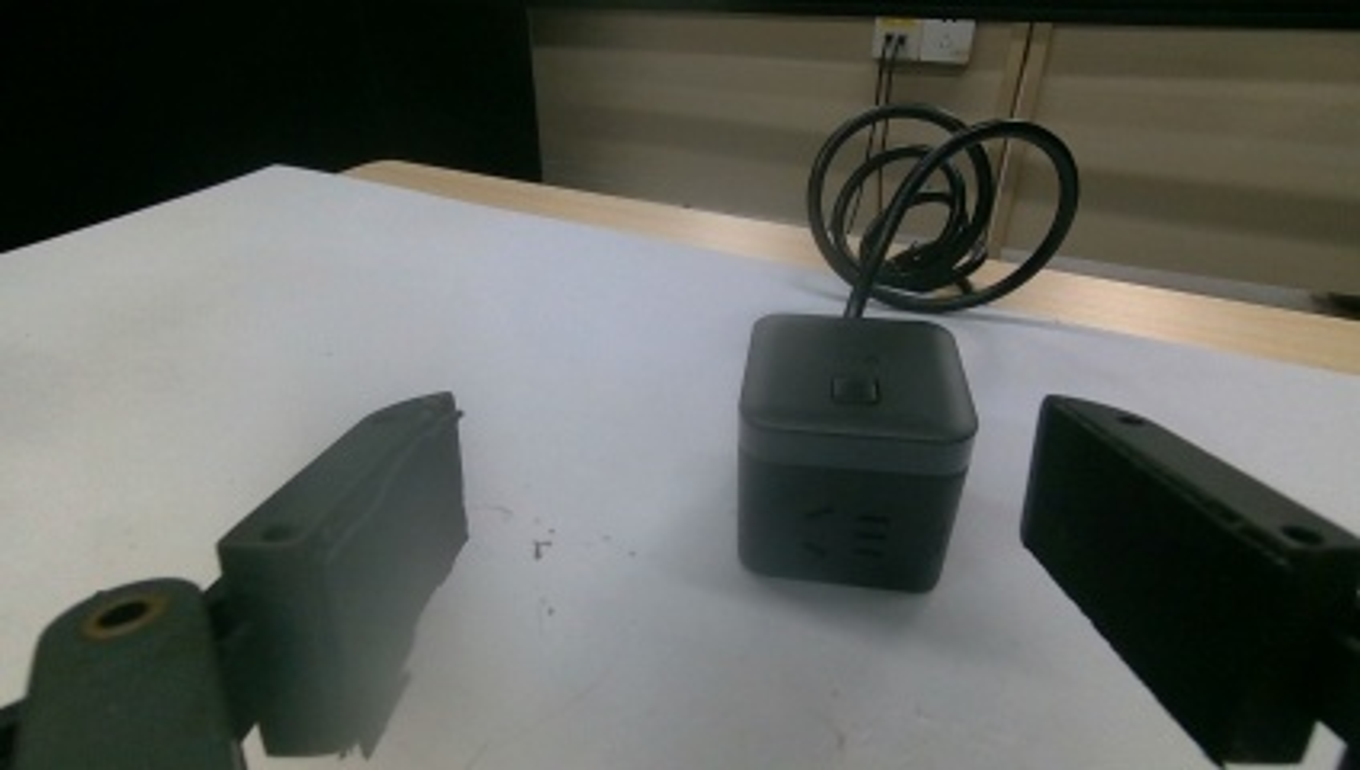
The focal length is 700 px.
### Check whether the width of the cube is under 100 mm.
(A) No
(B) Yes
(B) Yes

### Need depth of the cube from the camera.
(A) 172 mm
(B) 36 mm
(C) 60 mm
(D) 102 mm
(A) 172 mm

